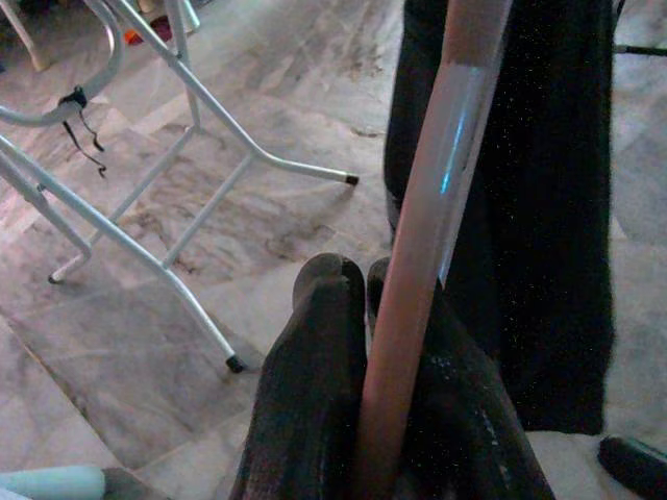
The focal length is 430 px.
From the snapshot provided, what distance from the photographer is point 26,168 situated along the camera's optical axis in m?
0.68

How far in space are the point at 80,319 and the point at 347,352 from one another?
1.10 metres

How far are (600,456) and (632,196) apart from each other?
52.6 centimetres

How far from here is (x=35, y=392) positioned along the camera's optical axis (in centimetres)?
89.6

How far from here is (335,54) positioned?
134.4 centimetres

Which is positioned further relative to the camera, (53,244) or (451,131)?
(53,244)

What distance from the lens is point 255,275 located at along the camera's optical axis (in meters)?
0.93

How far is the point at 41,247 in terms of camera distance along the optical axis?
44.99 inches

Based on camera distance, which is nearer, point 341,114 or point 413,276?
point 413,276

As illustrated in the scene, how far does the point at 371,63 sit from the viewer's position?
4.192 feet

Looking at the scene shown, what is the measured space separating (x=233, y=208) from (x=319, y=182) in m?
0.22

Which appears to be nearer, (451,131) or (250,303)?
(451,131)

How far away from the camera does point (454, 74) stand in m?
0.06

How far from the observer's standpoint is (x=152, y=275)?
3.274ft

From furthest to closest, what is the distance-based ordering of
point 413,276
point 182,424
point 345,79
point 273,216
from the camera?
1. point 345,79
2. point 273,216
3. point 182,424
4. point 413,276

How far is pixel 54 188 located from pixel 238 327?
41.5 cm

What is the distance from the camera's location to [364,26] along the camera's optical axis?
1400mm

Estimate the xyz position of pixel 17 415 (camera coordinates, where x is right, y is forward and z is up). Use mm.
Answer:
(-669, 878, -347)

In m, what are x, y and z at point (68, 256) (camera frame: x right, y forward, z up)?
(-0.705, 1.097, -0.021)

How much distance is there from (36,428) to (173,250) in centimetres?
46.2

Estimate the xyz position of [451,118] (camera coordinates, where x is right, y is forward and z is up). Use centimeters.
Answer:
(1.7, 6.1, 1.9)

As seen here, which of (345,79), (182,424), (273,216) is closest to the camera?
(182,424)

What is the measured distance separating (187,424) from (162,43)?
0.72m
